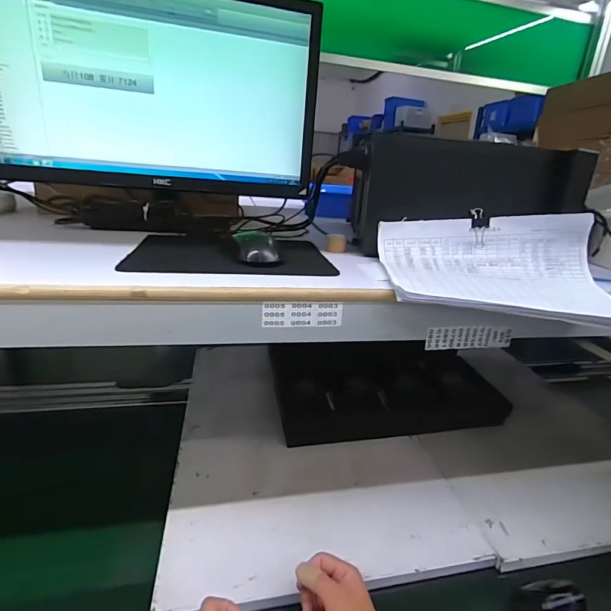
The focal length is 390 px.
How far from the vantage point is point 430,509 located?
621 millimetres

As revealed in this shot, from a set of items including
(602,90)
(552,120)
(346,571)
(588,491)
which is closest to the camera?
(346,571)

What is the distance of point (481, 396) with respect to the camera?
84.0 centimetres

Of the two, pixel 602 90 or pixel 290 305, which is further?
pixel 602 90

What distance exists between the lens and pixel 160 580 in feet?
1.693

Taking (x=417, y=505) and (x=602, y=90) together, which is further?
(x=602, y=90)

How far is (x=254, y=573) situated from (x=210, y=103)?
2.332 ft

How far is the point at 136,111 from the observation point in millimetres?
630

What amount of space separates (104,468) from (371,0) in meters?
2.313

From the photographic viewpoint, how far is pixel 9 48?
55.2 cm

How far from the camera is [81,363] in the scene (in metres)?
0.936

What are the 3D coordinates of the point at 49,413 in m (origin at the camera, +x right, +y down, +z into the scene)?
(-0.449, 0.188, 0.712)

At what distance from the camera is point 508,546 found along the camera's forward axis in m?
0.567

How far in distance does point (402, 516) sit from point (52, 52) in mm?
864

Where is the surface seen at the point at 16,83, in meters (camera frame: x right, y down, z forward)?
(-0.412, -0.319, 0.569)

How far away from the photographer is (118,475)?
74.7 centimetres

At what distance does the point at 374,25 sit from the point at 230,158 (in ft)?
6.017

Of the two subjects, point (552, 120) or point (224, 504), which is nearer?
point (224, 504)

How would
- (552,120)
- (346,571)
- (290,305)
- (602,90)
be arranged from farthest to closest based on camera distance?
(552,120) > (602,90) > (346,571) > (290,305)

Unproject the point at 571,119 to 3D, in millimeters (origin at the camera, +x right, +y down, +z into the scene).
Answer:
(715, -501, 999)

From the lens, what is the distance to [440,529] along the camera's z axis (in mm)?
598

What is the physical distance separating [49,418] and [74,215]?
0.361m

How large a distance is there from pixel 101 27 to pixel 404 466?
0.852 meters
